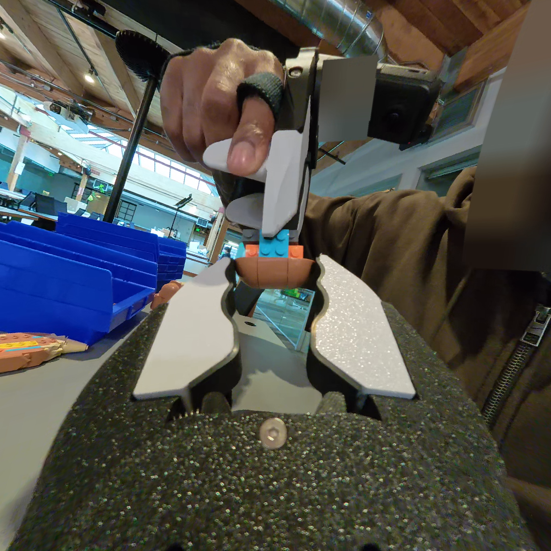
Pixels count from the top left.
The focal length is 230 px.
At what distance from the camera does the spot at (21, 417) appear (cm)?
The spot at (21, 417) has a depth from the camera of 17.2 centimetres.

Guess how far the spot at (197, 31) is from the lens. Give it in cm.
The spot at (197, 31) appears at a camera distance of 176.3 centimetres.

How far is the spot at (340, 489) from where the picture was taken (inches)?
The camera is separated from the spot at (340, 489) by 1.7 inches.

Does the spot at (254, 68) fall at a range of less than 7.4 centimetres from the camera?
No.

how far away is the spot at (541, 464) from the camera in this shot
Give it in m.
The camera sees the spot at (541, 464) at a depth of 0.166 metres.

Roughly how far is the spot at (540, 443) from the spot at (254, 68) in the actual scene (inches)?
In the real scene, the spot at (540, 443) and the spot at (254, 68) are separated by 12.8 inches, point to point.

